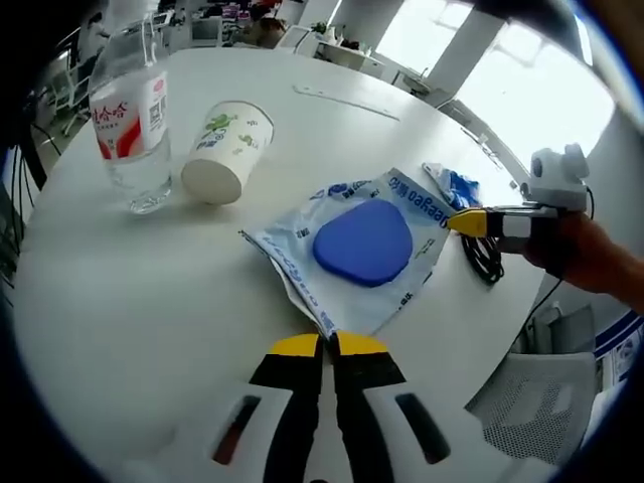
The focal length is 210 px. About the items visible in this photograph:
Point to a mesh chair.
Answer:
(533,403)

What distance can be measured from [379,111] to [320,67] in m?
0.37

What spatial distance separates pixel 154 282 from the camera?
11.0 centimetres

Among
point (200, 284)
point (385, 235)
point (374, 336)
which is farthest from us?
point (385, 235)

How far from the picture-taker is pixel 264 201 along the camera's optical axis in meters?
0.18

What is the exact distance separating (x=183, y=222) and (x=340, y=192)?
0.15 m

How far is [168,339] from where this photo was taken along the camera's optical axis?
0.10 metres

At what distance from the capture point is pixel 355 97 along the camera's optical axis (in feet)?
1.52

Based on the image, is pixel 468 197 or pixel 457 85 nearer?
pixel 468 197

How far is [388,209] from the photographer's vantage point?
21.1 centimetres

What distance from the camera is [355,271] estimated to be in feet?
0.52

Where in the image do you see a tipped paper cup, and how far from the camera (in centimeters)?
(227, 151), 12.8 centimeters

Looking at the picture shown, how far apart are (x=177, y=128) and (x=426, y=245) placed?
1.071 feet

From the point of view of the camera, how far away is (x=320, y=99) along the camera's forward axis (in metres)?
0.37

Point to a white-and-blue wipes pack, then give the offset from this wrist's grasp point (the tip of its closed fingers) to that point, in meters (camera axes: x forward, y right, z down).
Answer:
[292,242], offset (0.029, -0.024, -0.049)

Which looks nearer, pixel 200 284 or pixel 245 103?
pixel 200 284

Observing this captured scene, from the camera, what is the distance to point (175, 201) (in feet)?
0.48

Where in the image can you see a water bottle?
(131, 121)

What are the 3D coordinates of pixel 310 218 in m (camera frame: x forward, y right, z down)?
(0.173, -0.015, -0.017)

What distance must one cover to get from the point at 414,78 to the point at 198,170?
10.568 feet

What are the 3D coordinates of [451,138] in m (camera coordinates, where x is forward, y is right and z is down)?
(0.660, 0.479, -0.396)
